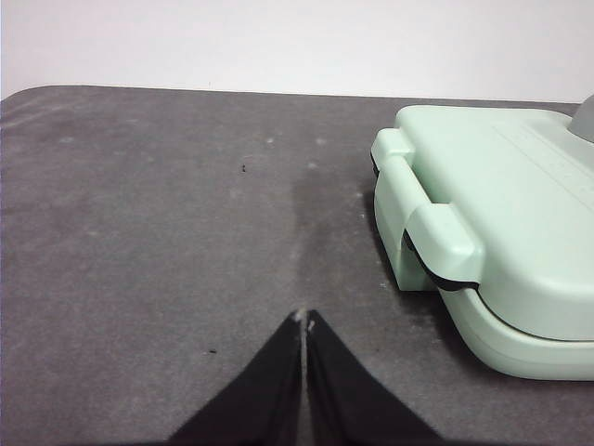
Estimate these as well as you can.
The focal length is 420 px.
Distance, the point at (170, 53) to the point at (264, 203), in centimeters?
approx. 39.0 centimeters
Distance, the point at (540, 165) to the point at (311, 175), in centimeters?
approx. 22.3 centimeters
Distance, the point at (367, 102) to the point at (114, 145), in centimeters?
approx. 38.1 centimeters
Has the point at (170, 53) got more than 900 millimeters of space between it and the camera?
no
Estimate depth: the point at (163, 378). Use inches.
approx. 9.2 inches
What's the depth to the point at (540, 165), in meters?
approx. 0.289 meters
